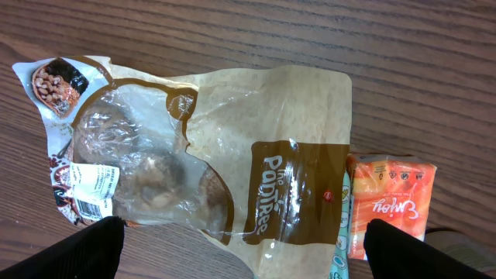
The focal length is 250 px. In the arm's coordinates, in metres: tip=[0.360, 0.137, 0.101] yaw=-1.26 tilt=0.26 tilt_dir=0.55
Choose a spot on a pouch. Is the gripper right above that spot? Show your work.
Pouch: at (225, 147)
Where the gripper would land: (252, 178)
Offset right in the image ≈ -0.017 m
Offset up in the image ≈ 0.018 m
Image right, in the arm's axes = (cos(yaw), sin(yaw)) = (cos(-1.26), sin(-1.26)) = (0.306, -0.952)
Image up, in the arm's axes = (-sin(yaw), cos(yaw)) = (0.952, 0.306)
Move = offset right · image right + offset up · image up = -0.017 · (0.306, -0.952) + 0.018 · (0.952, 0.306) = (0.012, 0.022) m
Goal = tip + move = (0.360, 0.137) + (0.012, 0.022) = (0.372, 0.159) m
Distance to move = √(0.012² + 0.022²) = 0.025 m
Lined up (within 0.02 m)? 0.025 ≥ 0.02, so no
